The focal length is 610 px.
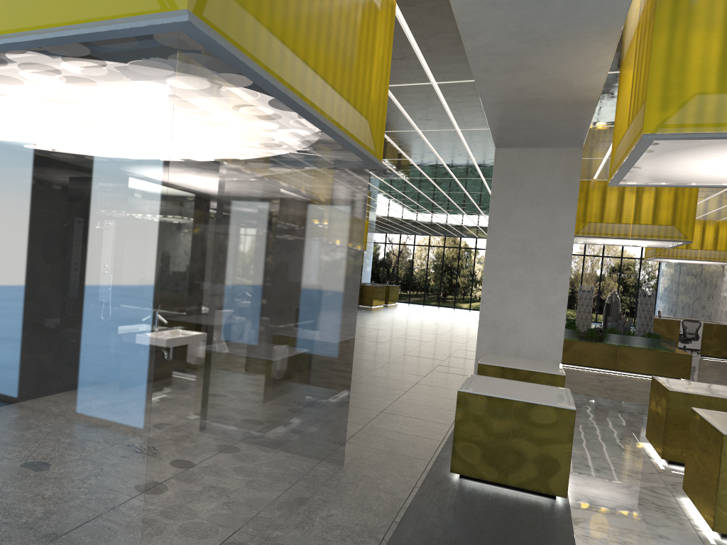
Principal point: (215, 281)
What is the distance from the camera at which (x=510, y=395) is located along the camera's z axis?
7.47m

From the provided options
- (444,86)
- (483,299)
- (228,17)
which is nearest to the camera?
(228,17)

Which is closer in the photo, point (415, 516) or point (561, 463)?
point (415, 516)

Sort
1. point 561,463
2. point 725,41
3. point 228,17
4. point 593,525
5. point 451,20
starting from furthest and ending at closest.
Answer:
point 451,20 → point 561,463 → point 593,525 → point 725,41 → point 228,17

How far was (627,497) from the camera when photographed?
24.7 ft

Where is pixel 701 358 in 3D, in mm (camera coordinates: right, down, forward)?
(20315, 3230, 25404)

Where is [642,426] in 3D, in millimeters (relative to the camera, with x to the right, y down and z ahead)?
(8136, 2773, 11571)

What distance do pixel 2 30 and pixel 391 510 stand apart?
19.1 ft

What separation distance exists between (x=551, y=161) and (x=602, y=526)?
8.26 metres

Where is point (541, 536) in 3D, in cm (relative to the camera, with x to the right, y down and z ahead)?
(330, 259, 617)

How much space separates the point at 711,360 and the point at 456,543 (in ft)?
87.0

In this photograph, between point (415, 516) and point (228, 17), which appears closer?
point (228, 17)

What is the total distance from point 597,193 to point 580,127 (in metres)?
9.70

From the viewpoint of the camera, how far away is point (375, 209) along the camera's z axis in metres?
33.2

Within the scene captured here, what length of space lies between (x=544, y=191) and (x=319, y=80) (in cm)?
915

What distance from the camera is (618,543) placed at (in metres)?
6.14

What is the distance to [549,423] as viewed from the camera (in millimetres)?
7113

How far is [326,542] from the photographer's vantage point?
5.62 metres

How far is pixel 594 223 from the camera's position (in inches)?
738

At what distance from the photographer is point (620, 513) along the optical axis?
6969 millimetres

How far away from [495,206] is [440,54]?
4877mm

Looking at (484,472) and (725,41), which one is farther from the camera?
(484,472)

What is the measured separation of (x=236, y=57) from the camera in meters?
3.94
